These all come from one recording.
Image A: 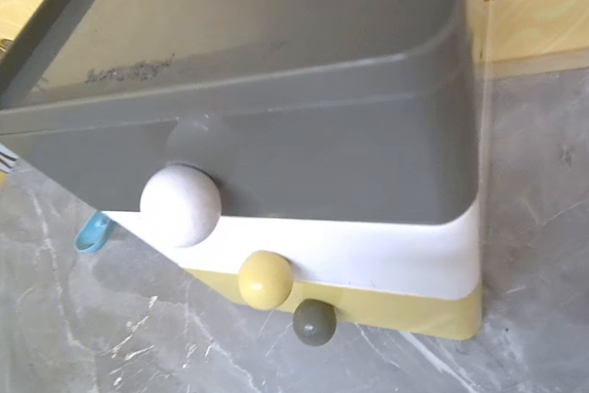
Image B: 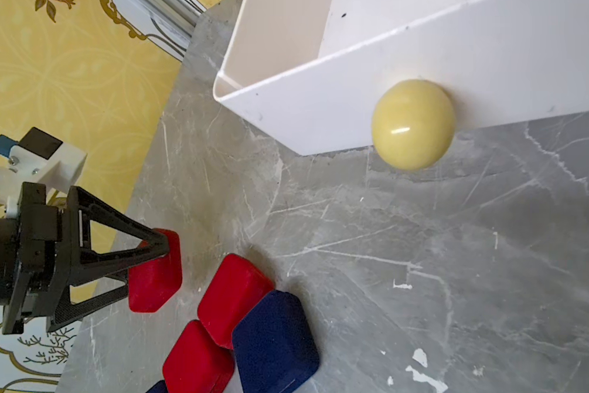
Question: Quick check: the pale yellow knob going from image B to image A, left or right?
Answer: left

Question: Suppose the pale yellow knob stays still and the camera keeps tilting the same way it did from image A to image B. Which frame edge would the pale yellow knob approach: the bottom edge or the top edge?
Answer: the top edge

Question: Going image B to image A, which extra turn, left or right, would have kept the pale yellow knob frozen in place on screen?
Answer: left

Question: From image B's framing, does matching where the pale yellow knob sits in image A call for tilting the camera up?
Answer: yes

